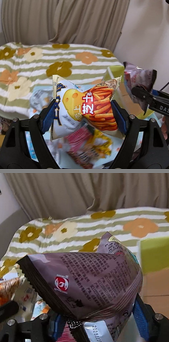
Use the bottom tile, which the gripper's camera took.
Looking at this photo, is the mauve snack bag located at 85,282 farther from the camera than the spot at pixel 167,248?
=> No
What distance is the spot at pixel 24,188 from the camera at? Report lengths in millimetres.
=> 1272 millimetres
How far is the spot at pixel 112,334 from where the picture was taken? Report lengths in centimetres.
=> 8.6 centimetres
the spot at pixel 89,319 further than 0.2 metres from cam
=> No
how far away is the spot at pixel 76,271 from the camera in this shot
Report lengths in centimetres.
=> 7.6 centimetres
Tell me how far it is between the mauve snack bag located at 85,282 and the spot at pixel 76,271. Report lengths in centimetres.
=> 0.9 centimetres
